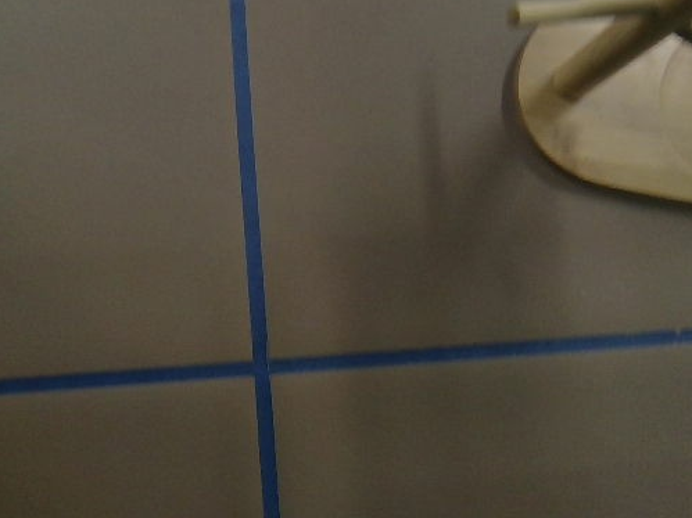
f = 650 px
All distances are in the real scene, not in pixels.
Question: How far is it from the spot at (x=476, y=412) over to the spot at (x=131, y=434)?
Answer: The spot at (x=131, y=434) lies at a distance from the spot at (x=476, y=412) of about 20 cm.

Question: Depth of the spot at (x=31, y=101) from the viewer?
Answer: Seen from the camera, the spot at (x=31, y=101) lies at a depth of 37 cm.

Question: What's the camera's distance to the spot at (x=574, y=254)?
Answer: The distance between the lens and the spot at (x=574, y=254) is 39 cm.

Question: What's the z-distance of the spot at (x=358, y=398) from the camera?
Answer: The distance between the lens and the spot at (x=358, y=398) is 38 cm.

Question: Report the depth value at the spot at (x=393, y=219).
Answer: Measured from the camera, the spot at (x=393, y=219) is 38 cm away.

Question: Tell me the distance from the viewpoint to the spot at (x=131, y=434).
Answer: The camera sees the spot at (x=131, y=434) at a depth of 37 cm.

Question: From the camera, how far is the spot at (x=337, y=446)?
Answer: The camera's distance to the spot at (x=337, y=446) comes out to 38 cm.

